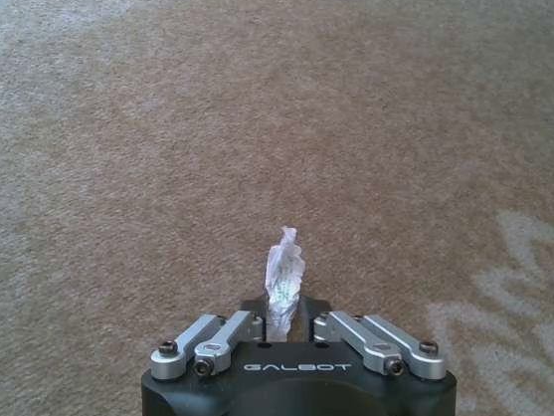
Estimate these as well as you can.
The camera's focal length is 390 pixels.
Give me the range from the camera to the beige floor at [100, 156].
10 inches
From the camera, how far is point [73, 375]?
7 inches
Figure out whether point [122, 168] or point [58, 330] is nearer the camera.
point [58, 330]
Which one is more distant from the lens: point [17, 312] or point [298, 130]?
point [298, 130]
